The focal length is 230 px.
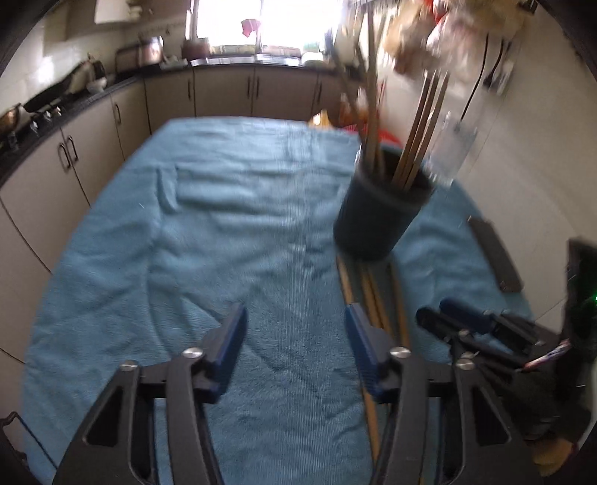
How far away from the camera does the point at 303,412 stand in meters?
0.141

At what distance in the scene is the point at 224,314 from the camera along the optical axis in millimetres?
183

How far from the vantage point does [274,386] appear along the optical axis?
152mm

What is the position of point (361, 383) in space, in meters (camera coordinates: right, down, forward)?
(0.053, 0.111, 0.161)

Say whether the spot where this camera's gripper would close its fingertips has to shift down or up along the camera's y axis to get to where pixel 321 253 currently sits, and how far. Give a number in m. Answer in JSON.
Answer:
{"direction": "up", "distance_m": 0.030}

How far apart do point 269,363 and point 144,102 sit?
1.653 metres

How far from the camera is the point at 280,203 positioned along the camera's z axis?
28.3 centimetres

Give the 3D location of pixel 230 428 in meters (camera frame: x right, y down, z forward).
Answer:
(-0.048, 0.130, 0.123)

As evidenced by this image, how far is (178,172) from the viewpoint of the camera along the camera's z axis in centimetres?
29.7

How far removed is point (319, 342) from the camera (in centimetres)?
18.1

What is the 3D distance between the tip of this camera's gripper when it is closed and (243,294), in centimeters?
8.3

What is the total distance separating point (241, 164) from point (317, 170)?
120 millimetres

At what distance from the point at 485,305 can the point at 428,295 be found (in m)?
0.113

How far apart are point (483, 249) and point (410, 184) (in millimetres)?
233

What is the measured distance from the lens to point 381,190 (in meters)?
0.180

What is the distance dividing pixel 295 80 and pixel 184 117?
74.5 cm

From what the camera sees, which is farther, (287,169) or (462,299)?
(287,169)

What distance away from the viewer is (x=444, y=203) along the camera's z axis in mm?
371

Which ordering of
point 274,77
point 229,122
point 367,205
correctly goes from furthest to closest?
1. point 274,77
2. point 229,122
3. point 367,205

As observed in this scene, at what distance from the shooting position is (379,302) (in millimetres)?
211

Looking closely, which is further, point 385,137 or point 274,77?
point 274,77

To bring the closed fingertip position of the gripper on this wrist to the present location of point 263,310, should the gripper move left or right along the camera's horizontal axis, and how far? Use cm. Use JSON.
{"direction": "left", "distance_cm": 2.9}

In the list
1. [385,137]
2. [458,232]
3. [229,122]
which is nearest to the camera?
[458,232]

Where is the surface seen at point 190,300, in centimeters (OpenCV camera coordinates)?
(-9.5, 4.5, 18.4)

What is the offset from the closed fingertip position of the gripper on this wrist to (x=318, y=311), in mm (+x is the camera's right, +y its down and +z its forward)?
(19, 21, 70)

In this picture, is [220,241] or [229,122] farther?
[229,122]

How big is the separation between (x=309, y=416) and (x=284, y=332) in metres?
0.075
